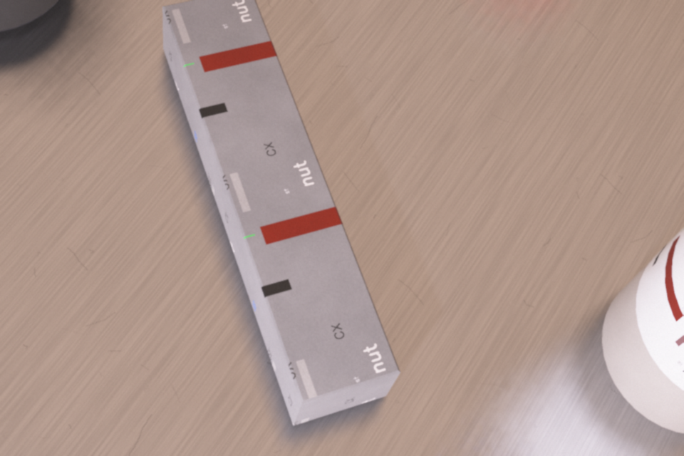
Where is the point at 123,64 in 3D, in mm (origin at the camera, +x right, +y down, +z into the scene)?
(-101, -76, 510)

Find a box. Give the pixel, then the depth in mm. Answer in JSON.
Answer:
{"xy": [277, 210], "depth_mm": 451}

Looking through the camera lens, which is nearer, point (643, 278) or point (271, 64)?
point (643, 278)

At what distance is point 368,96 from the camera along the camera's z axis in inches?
20.52

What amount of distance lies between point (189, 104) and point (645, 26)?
240 millimetres

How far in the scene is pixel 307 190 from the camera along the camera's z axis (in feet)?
1.50

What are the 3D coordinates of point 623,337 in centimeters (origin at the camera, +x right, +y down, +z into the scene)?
(11.8, 4.6, 46.1)

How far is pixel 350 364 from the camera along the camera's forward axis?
1.402 feet

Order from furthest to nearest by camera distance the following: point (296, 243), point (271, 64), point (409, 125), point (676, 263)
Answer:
point (409, 125) → point (271, 64) → point (296, 243) → point (676, 263)

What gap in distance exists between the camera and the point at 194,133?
0.49 m

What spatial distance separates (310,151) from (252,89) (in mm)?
38

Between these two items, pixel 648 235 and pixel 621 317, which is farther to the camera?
pixel 648 235

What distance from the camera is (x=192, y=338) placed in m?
0.46

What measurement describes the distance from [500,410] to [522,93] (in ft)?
0.53

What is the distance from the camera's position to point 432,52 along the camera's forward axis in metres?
0.54

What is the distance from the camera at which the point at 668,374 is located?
436 mm

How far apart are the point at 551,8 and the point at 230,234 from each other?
21.0 centimetres

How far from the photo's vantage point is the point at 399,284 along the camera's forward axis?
1.583 feet
